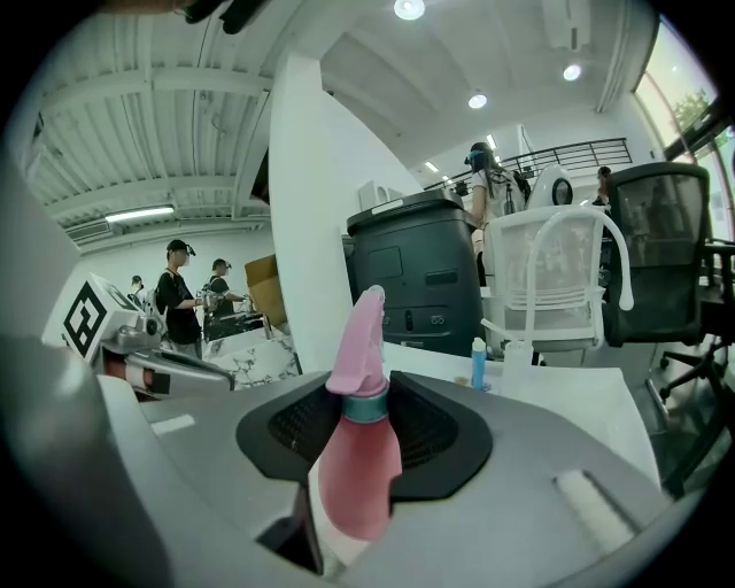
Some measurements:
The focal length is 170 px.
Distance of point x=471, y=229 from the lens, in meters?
0.63m
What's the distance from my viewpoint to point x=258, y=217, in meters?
3.12m
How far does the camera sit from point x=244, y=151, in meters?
1.40m
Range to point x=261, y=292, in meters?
1.52m
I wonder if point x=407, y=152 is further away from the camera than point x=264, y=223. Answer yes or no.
Yes
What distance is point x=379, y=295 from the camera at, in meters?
0.11m
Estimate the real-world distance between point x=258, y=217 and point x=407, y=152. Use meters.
4.78m
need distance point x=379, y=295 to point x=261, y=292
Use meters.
1.75m
